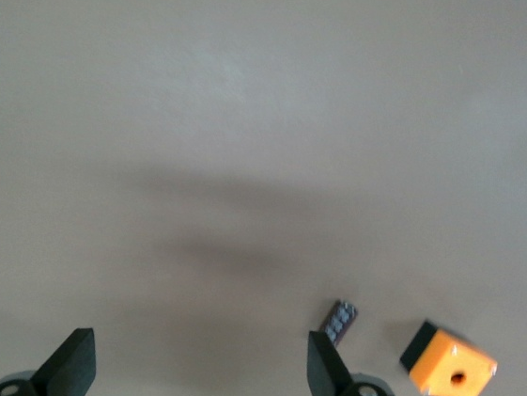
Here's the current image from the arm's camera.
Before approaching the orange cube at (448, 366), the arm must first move 29.7 centimeters to the right and 17.9 centimeters down.
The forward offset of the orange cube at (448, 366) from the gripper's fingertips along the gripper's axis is 27.9 centimeters.
